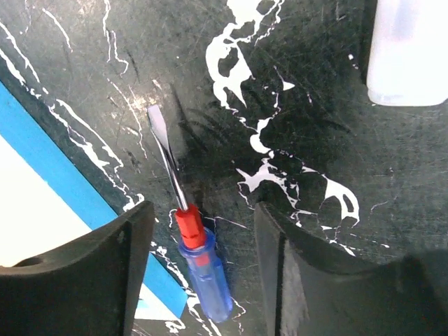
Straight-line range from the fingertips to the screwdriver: 2 cm.
